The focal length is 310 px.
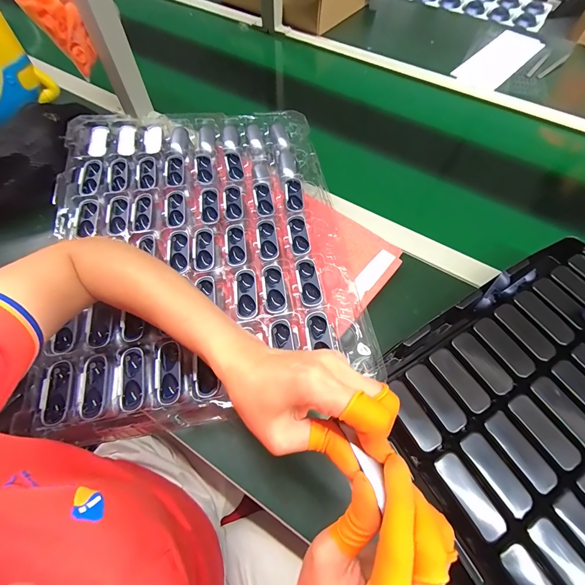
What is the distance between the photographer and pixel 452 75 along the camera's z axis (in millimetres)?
663

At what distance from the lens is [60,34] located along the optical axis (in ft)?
1.42

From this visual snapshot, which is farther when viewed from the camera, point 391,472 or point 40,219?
point 40,219

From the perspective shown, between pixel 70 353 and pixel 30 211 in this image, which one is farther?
pixel 30 211

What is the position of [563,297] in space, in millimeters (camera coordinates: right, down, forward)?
(298, 5, 338)

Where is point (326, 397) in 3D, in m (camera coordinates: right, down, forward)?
(0.018, 0.057, 0.171)

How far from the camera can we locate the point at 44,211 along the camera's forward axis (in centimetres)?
45.5

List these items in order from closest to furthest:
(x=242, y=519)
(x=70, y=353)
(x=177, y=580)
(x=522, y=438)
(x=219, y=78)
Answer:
(x=177, y=580) → (x=522, y=438) → (x=70, y=353) → (x=242, y=519) → (x=219, y=78)

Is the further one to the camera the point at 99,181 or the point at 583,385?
the point at 99,181

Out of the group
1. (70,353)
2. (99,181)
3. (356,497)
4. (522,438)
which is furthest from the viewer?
(99,181)

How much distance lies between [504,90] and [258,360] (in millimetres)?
791

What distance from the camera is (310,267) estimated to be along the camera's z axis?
35.5cm

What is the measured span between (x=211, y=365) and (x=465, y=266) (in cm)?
35.6

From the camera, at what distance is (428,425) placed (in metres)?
0.28

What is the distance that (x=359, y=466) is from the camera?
0.18 m

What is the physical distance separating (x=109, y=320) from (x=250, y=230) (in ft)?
0.64

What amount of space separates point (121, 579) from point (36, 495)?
8.5 centimetres

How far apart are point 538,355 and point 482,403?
0.267ft

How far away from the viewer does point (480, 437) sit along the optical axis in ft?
0.91

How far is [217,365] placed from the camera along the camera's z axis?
0.22m

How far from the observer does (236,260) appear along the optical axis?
0.37 m

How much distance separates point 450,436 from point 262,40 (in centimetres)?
94.4

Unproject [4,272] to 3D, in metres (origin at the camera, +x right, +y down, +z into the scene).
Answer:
(-0.233, -0.017, 0.252)
